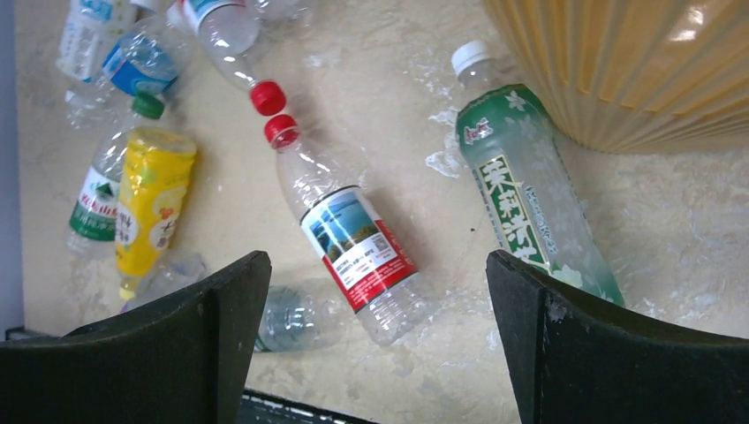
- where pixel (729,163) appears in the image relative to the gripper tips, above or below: Above.
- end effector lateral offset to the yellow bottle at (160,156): Left 9.2 inches.
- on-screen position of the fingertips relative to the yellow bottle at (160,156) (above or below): Below.
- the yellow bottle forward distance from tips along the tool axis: 8.7 inches.
